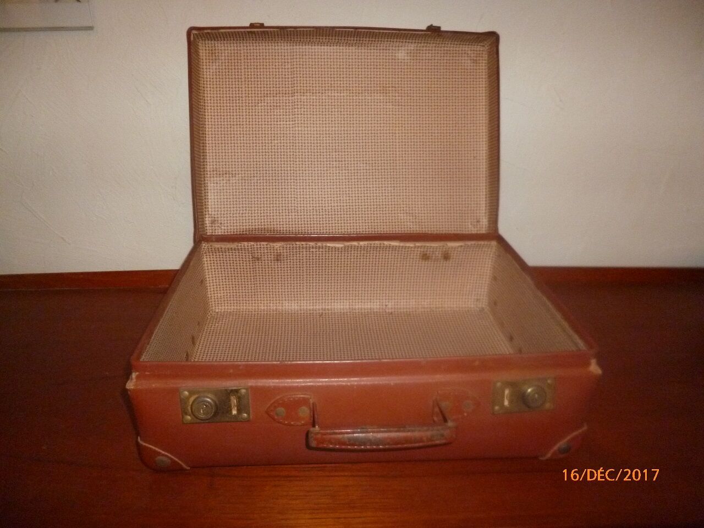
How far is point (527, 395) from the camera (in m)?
0.510
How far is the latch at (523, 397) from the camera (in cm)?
51.6
